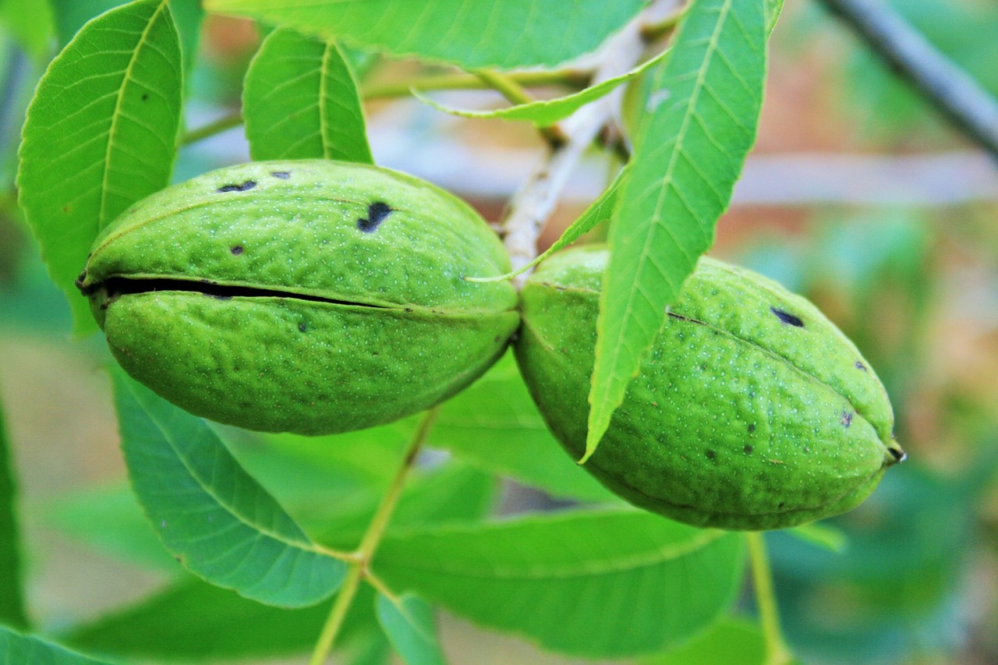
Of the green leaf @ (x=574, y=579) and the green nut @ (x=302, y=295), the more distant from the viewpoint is the green leaf.
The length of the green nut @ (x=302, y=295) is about 4.5 cm.
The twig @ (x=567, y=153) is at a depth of 18.2 cm.
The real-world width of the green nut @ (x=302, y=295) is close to 2.8 cm.
